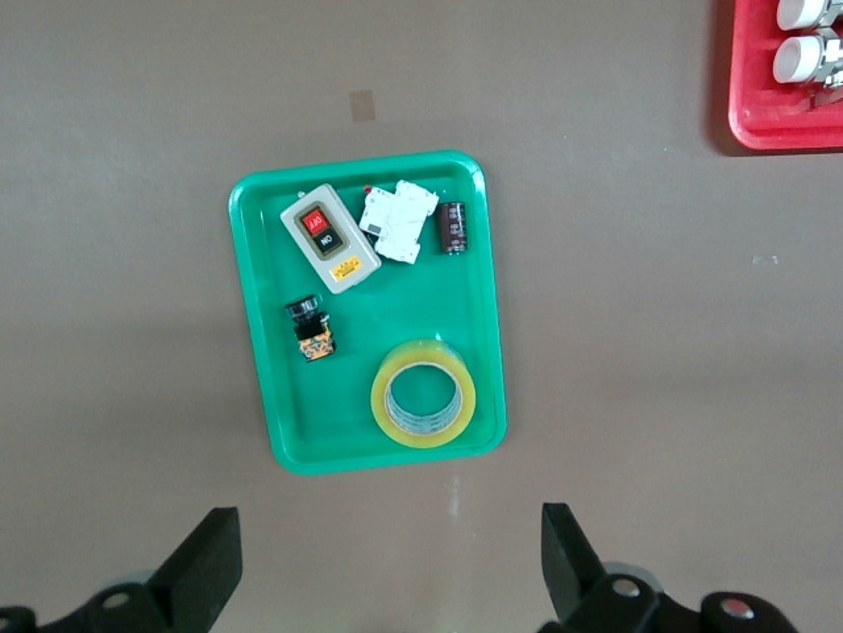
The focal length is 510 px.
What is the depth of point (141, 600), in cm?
10.3
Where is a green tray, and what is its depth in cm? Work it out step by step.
Pixel: (323, 427)
Endpoints: (352, 161), (388, 464)
Size in pixels = √((388 − 352)² + (464 − 161)²) = 305 px
Physical size ≈ 33.2 cm
Distance = focal length × physical size / size in pixels = 510 × 33.2 / 305 = 55.5 cm
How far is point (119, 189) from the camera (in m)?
0.54
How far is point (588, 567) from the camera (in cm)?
11.5
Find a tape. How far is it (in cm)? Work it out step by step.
Pixel: (419, 431)
Endpoints: (372, 393), (474, 393)
Size in pixels = 474 − 372 = 102 px
Physical size ≈ 10.8 cm
Distance = focal length × physical size / size in pixels = 510 × 10.8 / 102 = 54.0 cm
